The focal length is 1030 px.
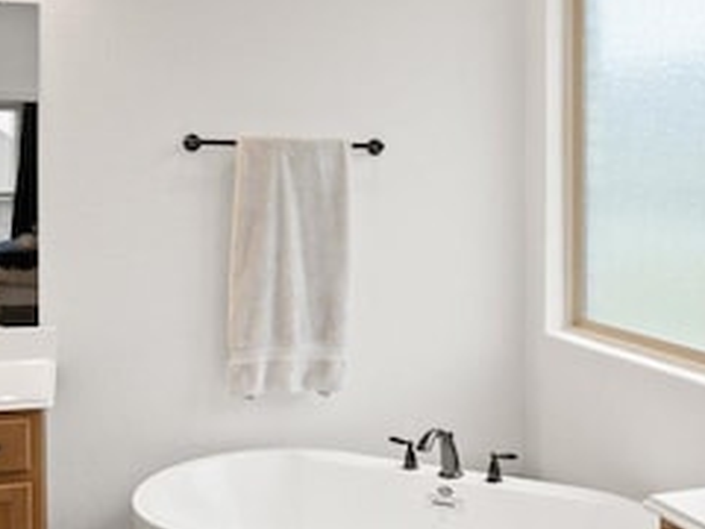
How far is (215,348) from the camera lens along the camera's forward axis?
335cm

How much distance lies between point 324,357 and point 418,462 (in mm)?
448

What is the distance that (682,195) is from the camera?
2882 millimetres

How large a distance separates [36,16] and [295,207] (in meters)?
0.98

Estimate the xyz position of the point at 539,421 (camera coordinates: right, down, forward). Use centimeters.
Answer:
(64, 53, 354)

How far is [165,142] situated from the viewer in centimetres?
325

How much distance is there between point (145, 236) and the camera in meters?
3.26

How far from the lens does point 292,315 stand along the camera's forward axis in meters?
3.32

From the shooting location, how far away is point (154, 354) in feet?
10.8

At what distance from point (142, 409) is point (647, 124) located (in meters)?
1.78

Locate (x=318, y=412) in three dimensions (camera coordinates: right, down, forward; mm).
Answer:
(-106, 480, 3458)

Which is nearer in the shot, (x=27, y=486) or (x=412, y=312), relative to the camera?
(x=27, y=486)

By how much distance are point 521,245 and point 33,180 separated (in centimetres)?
163

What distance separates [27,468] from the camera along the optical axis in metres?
2.72

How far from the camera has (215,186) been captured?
3308 mm

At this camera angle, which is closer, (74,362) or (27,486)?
(27,486)

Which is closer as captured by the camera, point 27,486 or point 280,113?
point 27,486

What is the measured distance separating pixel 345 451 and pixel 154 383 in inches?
26.3

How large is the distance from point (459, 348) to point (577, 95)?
3.13ft

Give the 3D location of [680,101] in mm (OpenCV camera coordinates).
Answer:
(941, -469, 2877)

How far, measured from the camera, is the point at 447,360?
357cm
